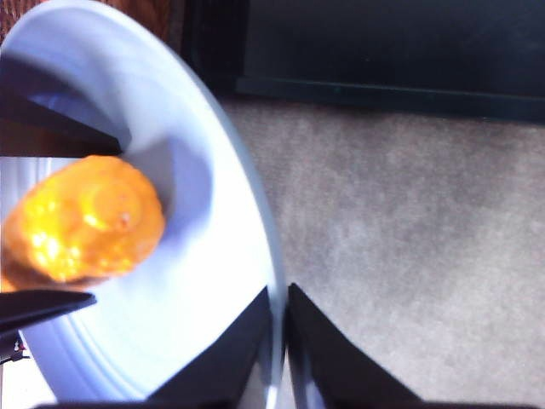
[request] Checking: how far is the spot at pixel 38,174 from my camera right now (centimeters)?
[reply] Approximately 18.9 centimeters
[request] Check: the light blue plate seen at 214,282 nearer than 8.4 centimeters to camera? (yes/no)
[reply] No
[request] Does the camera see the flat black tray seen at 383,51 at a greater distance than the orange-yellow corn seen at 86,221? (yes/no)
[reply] Yes
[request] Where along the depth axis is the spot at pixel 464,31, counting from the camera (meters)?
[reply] Approximately 0.165 meters
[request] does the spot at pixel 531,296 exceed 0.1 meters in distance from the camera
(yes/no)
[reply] Yes
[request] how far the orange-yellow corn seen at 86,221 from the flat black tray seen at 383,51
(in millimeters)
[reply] Approximately 151 millimeters
